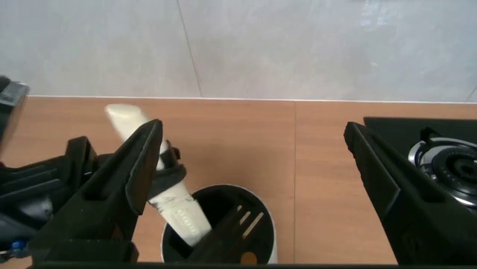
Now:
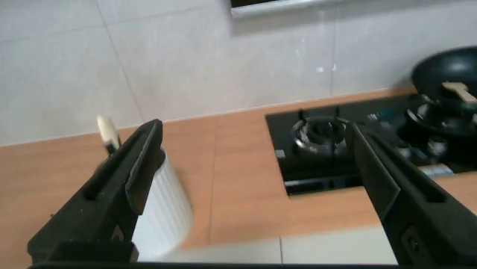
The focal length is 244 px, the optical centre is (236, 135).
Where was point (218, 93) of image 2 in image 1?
[305, 76]
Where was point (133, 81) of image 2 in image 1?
[197, 46]
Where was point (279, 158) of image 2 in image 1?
hidden
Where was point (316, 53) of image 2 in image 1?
out of view
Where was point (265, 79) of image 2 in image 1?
[378, 68]
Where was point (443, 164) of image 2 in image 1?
out of view
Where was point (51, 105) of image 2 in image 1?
[97, 62]
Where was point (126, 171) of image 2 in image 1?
on the gripper
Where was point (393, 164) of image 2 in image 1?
on the gripper
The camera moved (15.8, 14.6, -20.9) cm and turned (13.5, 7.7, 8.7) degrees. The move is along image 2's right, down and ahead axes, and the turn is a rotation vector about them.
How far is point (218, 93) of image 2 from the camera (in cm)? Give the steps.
In image 1: (305, 76)
Lens distortion: small
Without the rotation = (305, 76) rotated by (-13.5, -7.7, -8.7) degrees = (264, 128)
Parallax in x = 264 − 218 = 46 px
Pixels from centre = 264 − 236 = 28 px
Depth = (focal length × move right − pixels from centre × move ahead) ÷ parallax = (244 × 15.8 − 28 × (-20.9)) ÷ 46 = (3855.2 − (-585.2)) ÷ 46 = 4440.4 ÷ 46 = 96.5 cm
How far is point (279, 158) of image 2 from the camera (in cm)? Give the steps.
In image 1: hidden, so can't triangulate
Depth ≈ 70.5 cm
